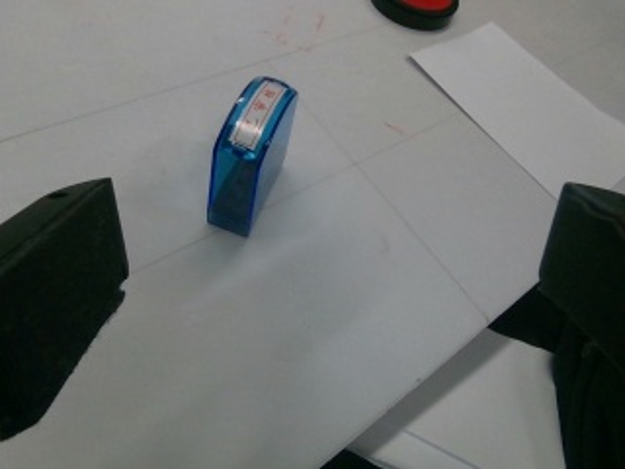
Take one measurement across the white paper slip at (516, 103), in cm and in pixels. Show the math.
True size ≈ 15.2 cm
Opposite edges: (437, 45), (618, 178)
Size in the image = sqrt((618 - 437)^2 + (178 - 45)^2) = 225 px
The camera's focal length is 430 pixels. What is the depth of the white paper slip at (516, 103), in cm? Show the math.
Distance = focal length * true size / size in the image = 430 * 15.2 / 225 = 29.0 cm
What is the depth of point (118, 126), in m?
0.215
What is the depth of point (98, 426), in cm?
15.0
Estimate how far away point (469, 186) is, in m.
0.246
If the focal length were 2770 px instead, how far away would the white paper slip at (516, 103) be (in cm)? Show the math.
Distance = focal length * true size / size in the image = 2770 * 15.2 / 225 = 187.1 cm
